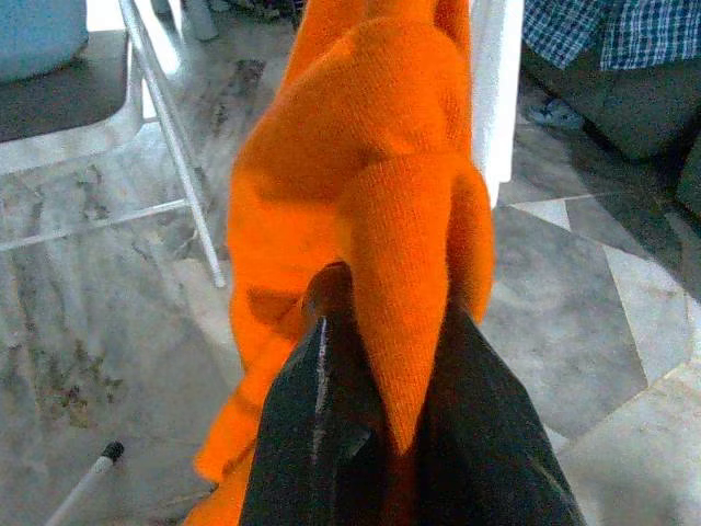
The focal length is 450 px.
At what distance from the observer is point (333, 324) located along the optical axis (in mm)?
64

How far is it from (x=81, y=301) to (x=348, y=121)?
0.985 metres

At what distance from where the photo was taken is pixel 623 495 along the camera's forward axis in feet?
2.233

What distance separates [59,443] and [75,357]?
15.5 cm

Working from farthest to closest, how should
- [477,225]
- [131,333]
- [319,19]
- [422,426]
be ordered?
1. [131,333]
2. [319,19]
3. [477,225]
4. [422,426]

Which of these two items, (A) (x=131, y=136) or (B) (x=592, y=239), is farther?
(B) (x=592, y=239)

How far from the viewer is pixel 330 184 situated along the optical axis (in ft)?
0.292

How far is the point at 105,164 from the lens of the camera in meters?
1.130

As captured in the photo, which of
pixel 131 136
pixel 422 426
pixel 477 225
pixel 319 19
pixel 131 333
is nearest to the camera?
pixel 422 426

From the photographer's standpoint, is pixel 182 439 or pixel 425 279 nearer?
pixel 425 279

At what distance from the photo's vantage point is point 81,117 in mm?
601

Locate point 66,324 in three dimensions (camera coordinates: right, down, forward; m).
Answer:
(-0.558, 0.121, 0.861)

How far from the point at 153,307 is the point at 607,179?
107.3cm

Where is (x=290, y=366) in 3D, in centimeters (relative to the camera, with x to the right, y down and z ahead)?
(-0.9, 1.4, 6.1)

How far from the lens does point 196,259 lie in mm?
945

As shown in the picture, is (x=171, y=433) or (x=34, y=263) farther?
(x=34, y=263)

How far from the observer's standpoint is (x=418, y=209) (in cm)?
6.6

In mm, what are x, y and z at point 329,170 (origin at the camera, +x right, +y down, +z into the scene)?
(-5, -18, 86)

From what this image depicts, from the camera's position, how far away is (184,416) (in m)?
0.755

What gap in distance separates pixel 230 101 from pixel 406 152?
1348 millimetres

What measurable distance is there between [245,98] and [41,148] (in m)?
0.790

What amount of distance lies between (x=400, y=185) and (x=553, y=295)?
913 mm

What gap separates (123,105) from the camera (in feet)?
2.046
